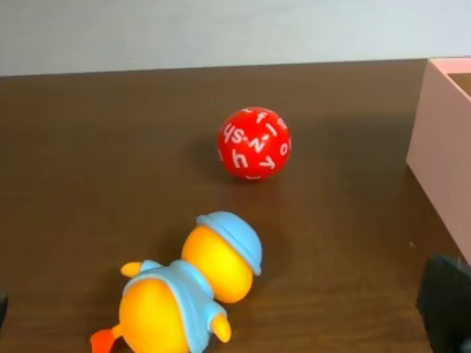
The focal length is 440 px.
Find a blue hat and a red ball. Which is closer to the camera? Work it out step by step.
Blue hat: at (230, 226), depth ≈ 28.7 cm
Red ball: at (255, 142), depth ≈ 37.0 cm
Depths: 28.7 < 37.0
Closer to the camera: blue hat
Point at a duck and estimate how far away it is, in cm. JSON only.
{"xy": [169, 310], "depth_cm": 23.9}
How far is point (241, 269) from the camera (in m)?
0.276
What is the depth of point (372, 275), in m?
0.305
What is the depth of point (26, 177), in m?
0.428
